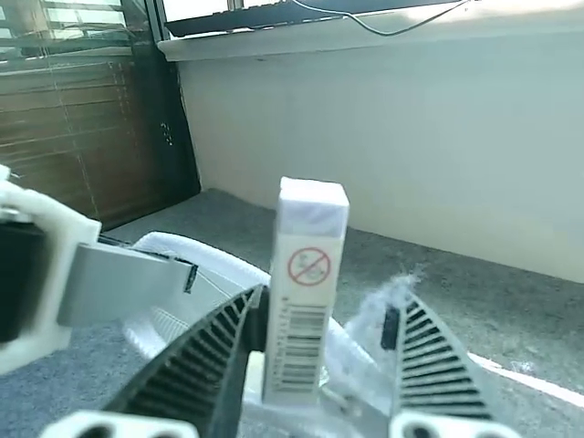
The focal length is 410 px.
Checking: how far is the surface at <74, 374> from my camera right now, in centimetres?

37 centimetres

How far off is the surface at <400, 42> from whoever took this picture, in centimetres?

40 centimetres

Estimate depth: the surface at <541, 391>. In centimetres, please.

31 centimetres

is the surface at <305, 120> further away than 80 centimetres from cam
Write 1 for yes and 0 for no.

0

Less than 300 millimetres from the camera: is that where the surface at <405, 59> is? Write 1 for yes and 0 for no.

0

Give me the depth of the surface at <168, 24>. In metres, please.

0.58 metres

